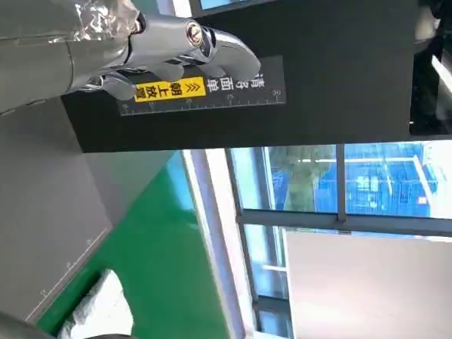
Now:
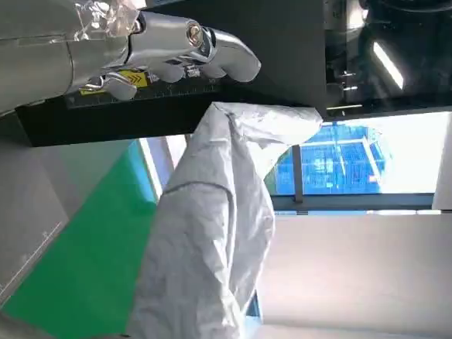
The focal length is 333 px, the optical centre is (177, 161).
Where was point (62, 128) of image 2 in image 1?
[113, 135]
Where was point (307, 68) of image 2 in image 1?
[389, 81]
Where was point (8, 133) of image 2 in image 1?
[60, 138]
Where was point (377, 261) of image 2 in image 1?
[426, 291]
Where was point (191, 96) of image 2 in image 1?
[251, 107]
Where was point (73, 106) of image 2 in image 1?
[126, 113]
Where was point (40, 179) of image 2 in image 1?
[87, 185]
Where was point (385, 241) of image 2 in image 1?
[436, 269]
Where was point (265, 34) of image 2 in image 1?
[342, 43]
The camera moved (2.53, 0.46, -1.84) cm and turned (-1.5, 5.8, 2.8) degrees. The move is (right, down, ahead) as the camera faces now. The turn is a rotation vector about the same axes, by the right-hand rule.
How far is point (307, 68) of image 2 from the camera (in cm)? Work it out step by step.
In image 1: (389, 81)
Lens distortion: small
With the camera's turn undone = (389, 81) rotated by (1.5, -5.8, -2.8) degrees = (342, 67)
Shift in x = 342 − 307 = 35 px
Pixels from centre = 342 − 177 = 165 px
Depth = (focal length × move right − pixels from centre × move ahead) ÷ shift = (333 × 2.53 − 165 × (-1.84)) ÷ 35 = (842.49 − (-303.6)) ÷ 35 = 1146.09 ÷ 35 = 32.7 cm
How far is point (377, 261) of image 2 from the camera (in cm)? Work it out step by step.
In image 1: (426, 291)
Lens distortion: small
With the camera's turn undone = (426, 291) rotated by (1.5, -5.8, -2.8) degrees = (380, 262)
Shift in x = 380 − 377 = 3 px, too small to triangulate
Estimated depth ≈ 278.9 cm
